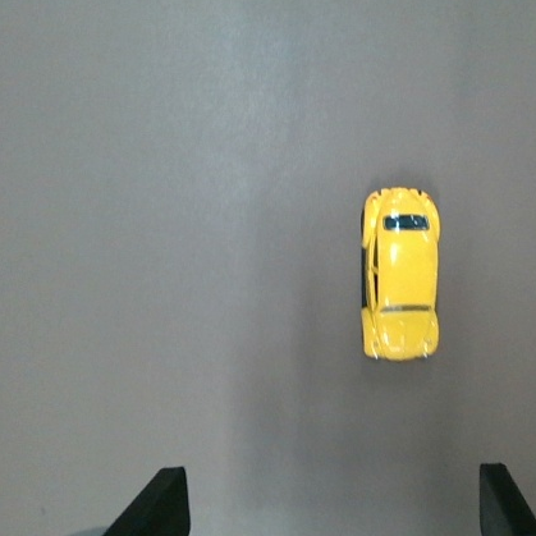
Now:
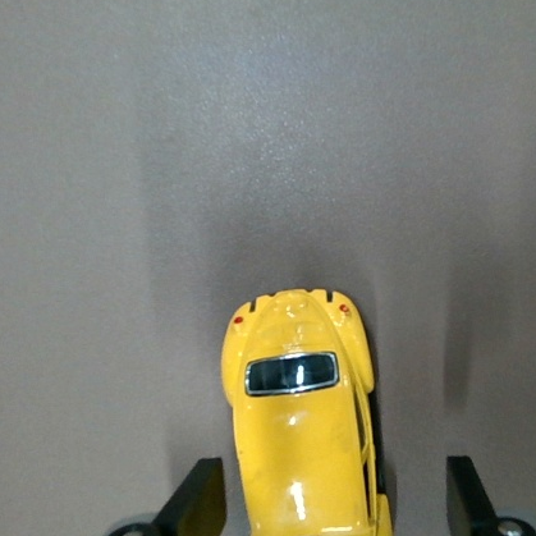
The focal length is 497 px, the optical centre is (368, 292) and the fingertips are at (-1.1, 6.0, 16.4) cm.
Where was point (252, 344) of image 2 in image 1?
[384, 208]
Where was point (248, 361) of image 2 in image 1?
[384, 215]
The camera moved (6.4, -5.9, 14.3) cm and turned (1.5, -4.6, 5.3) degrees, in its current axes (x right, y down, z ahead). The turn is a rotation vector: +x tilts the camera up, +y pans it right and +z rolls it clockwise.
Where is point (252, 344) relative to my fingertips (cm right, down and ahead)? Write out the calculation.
Match in image 1: (384, 208)
Lens distortion: small
Without the rotation = (384, 208) rotated by (-1.5, 4.6, -5.3) degrees = (417, 218)
Parallax in x = 417 - 252 = 165 px
Pixels from centre = 417 - 368 = 49 px
Depth = (focal length * move right - pixels from centre * move ahead) / parallax = (497 * 6.4 - 49 * 14.3) / 165 = (3180.8 - 700.7) / 165 = 2480.1 / 165 = 15.0 cm
Right of the camera = (x - centre x) * depth / focal length = (252 - 368) * 15.0 / 497 = -3.5 cm
Down from the camera = (y - centre y) * depth / focal length = (344 - 292) * 15.0 / 497 = 1.6 cm
From the fingertips = (right, down, depth) - fingertips = (-3.5, 1.6, 15.0) - (-1.1, 6.0, 16.4) = (-2.4, -4.4, -1.4) cm
Between the fingers? no
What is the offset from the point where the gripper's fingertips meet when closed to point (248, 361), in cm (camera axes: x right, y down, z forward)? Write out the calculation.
Match in image 1: (384, 215)
Lens distortion: small
Without the rotation = (384, 215) rotated by (-1.5, 4.6, -5.3) degrees = (417, 225)
Parallax in x = 417 - 248 = 169 px
Pixels from centre = 417 - 368 = 49 px
Depth = (focal length * move right - pixels from centre * move ahead) / parallax = (497 * 6.4 - 49 * 14.3) / 169 = (3180.8 - 700.7) / 169 = 2480.1 / 169 = 14.7 cm
Right of the camera = (x - centre x) * depth / focal length = (248 - 368) * 14.7 / 497 = -3.5 cm
Down from the camera = (y - centre y) * depth / focal length = (361 - 292) * 14.7 / 497 = 2.0 cm
From the fingertips = (right, down, depth) - fingertips = (-3.5, 2.0, 14.7) - (-1.1, 6.0, 16.4) = (-2.4, -4.0, -1.7) cm
Between the fingers? no
